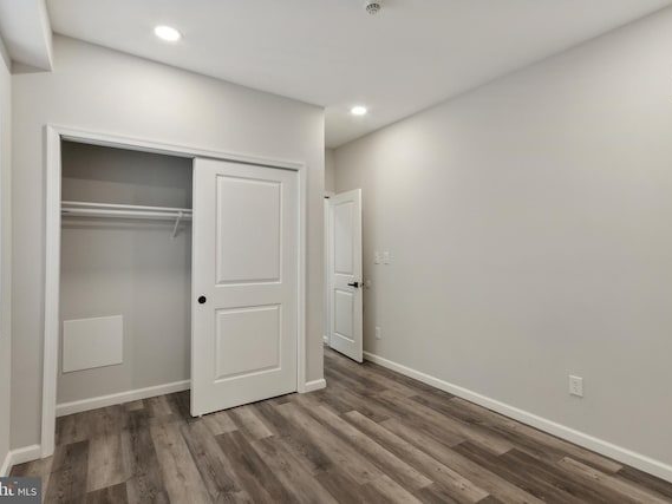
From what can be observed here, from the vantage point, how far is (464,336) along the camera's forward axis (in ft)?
10.5

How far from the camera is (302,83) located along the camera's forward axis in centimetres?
303

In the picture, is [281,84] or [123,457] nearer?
[123,457]

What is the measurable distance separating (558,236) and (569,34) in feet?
4.32

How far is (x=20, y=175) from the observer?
223cm

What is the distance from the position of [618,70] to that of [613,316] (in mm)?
1547

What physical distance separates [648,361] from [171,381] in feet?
11.7

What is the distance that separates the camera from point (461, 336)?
324cm

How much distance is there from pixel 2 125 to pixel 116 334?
1708 mm

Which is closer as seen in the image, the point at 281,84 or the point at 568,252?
the point at 568,252

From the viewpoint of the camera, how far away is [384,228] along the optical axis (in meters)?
4.09

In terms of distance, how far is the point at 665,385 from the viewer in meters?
2.08

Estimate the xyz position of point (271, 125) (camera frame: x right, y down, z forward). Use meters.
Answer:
(-0.57, -1.11, 3.20)

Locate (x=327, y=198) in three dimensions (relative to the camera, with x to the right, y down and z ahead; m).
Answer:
(-0.11, -0.71, 4.82)

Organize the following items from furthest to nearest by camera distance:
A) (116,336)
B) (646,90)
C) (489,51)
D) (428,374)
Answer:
(428,374) > (116,336) > (489,51) > (646,90)

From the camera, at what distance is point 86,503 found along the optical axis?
186 cm

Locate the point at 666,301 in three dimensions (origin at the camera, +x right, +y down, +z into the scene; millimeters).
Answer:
(1902, 285, 2073)

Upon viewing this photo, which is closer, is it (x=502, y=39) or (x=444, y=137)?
(x=502, y=39)

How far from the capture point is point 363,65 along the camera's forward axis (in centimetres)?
276

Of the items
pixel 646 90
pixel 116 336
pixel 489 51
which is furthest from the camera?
pixel 116 336

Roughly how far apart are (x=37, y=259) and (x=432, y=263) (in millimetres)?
3067

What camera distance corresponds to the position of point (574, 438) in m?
2.43

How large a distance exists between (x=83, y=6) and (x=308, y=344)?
288cm
